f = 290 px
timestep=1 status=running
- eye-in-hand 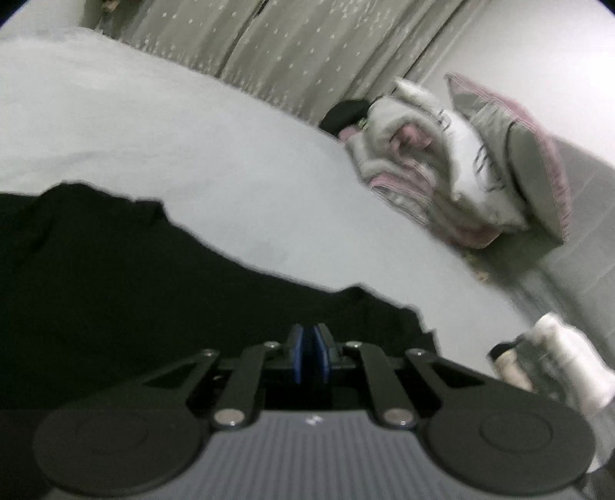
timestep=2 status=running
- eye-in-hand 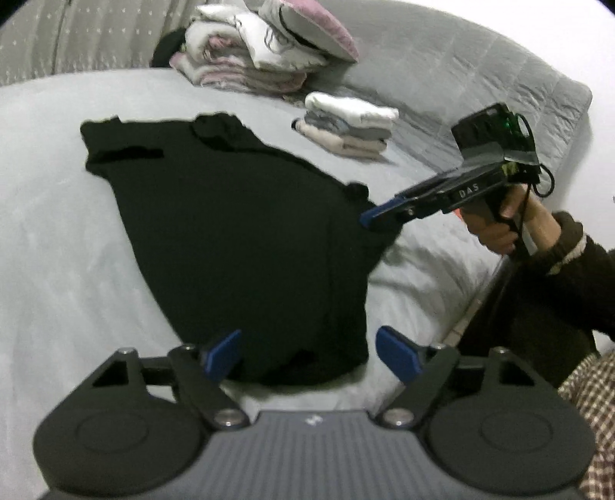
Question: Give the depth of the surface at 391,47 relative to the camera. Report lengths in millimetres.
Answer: 886

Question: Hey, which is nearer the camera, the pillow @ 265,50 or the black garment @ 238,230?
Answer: black garment

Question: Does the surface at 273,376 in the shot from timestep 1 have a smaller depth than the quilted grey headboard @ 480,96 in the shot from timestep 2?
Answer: Yes.

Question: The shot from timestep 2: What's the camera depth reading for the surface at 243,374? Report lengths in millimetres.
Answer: 163

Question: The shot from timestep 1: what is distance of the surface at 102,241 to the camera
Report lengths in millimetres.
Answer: 129

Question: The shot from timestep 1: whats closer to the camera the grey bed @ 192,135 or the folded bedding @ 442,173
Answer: grey bed

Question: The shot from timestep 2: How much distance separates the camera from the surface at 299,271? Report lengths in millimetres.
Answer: 261

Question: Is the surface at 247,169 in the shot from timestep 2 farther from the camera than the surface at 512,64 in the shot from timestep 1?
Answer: No.

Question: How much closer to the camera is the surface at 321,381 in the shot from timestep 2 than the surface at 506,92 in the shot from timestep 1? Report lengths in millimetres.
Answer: 974

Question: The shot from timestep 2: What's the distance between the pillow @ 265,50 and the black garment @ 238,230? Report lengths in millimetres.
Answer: 963

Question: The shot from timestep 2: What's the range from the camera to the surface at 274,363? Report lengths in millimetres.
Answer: 177

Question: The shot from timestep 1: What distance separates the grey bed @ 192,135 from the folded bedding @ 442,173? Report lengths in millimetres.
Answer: 654

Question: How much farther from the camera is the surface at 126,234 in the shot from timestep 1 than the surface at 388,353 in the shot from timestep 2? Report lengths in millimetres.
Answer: 23

